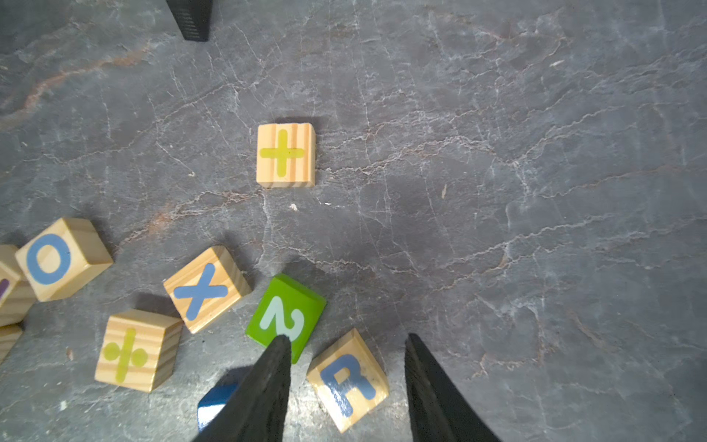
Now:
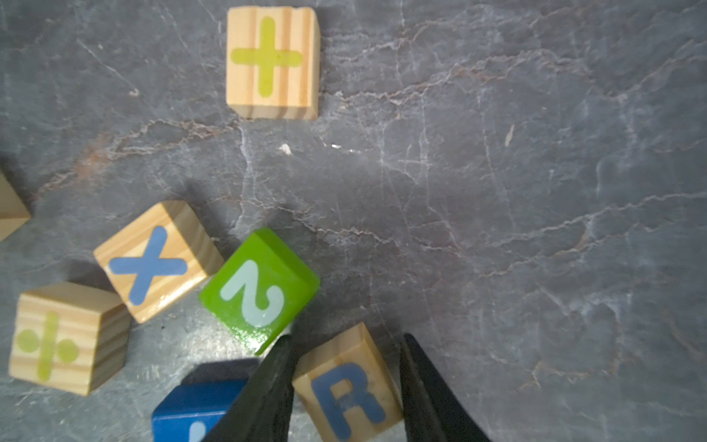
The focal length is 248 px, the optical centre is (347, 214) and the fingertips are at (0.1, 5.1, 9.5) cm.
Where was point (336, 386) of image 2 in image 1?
[338, 374]
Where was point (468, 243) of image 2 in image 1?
[423, 266]
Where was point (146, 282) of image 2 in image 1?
[199, 303]
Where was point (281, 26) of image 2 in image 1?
[291, 134]
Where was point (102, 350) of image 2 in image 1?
[162, 357]
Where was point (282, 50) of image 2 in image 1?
[292, 148]
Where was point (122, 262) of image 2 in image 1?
[182, 290]
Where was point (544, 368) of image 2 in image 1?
[488, 359]
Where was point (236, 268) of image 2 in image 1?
[267, 304]
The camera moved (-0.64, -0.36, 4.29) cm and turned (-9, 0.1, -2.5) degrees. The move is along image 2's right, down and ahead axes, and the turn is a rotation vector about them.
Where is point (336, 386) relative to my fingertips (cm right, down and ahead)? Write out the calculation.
In image 1: (338, 374)
Lens distortion: small
With the camera's turn undone = (338, 374) rotated by (9, -0.1, 2.5) degrees = (333, 323)
Disparity in y = 323 - 386 = -63 px
Pixels from centre = 323 - 214 = 109 px
Depth = (focal length × move down - pixels from centre × move ahead) / disparity = (248 × (-0.36) - 109 × 4.29) / (-63) = (-89.28 - 467.61) / (-63) = -556.89 / (-63) = 8.8 cm
Right of the camera ≈ -0.4 cm
Down from the camera ≈ 5.8 cm
Offset = (right, down, depth) - fingertips = (-0.4, 5.8, 8.8) - (0.1, 5.1, 9.5) = (-0.5, 0.7, -0.7) cm
Between the fingers? yes
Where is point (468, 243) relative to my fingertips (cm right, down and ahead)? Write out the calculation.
In image 1: (423, 266)
Lens distortion: small
With the camera's turn undone = (423, 266) rotated by (9, -0.1, 2.5) degrees = (419, 229)
Disparity in x = 419 - 468 = -49 px
Pixels from centre = 419 - 347 = 72 px
Depth = (focal length × move right - pixels from centre × move ahead) / disparity = (248 × (-0.64) - 72 × 4.29) / (-49) = (-158.72 - 308.88) / (-49) = -467.6 / (-49) = 9.5 cm
Right of the camera = (x - centre x) × depth / focal length = (468 - 347) × 9.5 / 248 = 4.6 cm
Down from the camera = (y - centre y) × depth / focal length = (243 - 214) × 9.5 / 248 = 1.1 cm
Offset = (right, down, depth) - fingertips = (4.6, 1.1, 9.5) - (0.1, 5.1, 9.5) = (4.5, -4.0, 0.0) cm
Between the fingers? no
